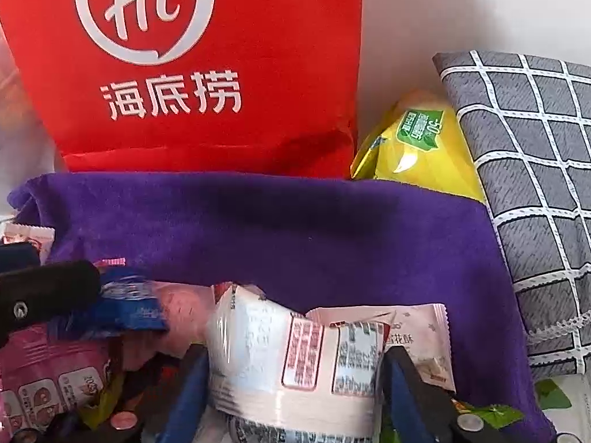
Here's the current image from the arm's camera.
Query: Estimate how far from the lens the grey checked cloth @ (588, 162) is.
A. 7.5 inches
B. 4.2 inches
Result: A
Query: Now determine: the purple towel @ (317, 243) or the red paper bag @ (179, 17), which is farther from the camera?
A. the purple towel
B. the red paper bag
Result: A
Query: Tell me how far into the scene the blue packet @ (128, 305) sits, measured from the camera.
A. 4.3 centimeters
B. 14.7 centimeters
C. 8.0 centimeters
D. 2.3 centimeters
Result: B
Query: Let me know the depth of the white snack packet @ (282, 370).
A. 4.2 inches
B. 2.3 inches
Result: A
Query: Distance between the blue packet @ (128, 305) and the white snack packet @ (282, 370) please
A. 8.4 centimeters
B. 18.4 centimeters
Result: A
